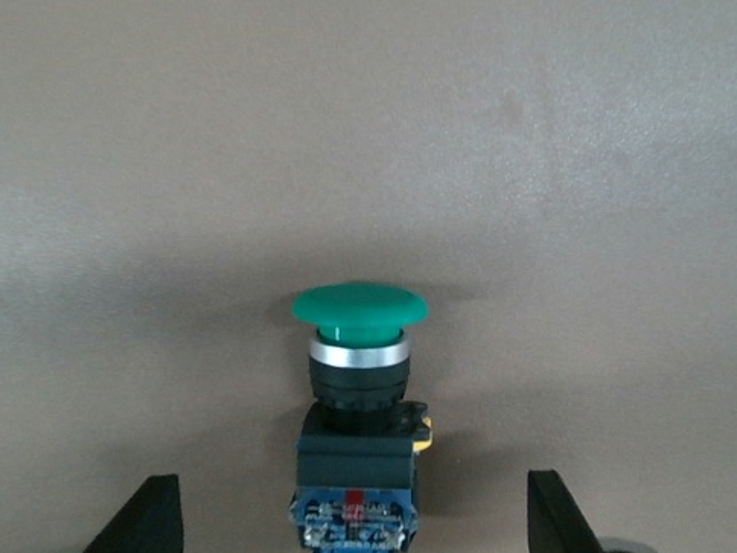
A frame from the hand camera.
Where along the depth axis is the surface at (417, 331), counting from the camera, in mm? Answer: 189
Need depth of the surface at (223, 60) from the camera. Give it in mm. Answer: 183
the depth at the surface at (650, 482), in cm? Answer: 18.9
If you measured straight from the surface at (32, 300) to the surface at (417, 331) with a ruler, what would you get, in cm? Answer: 12.5
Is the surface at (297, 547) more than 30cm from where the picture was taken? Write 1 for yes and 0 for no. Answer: 0
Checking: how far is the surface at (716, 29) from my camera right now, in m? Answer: 0.174
